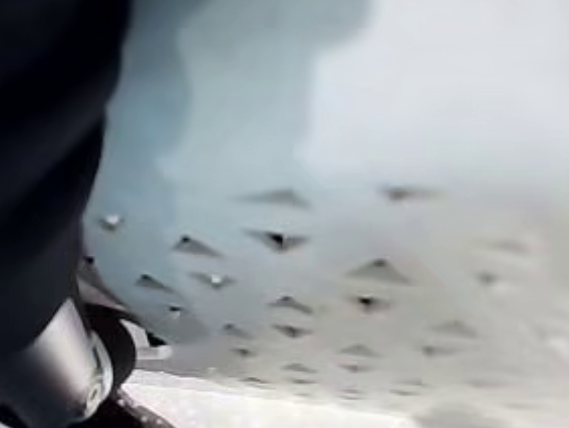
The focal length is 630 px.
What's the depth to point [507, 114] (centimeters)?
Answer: 8.8 cm
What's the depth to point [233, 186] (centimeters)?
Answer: 10.4 cm
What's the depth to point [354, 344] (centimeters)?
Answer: 14.6 cm
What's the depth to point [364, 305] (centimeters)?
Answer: 13.0 cm
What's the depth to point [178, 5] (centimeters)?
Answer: 7.4 cm
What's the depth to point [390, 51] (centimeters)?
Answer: 8.5 cm
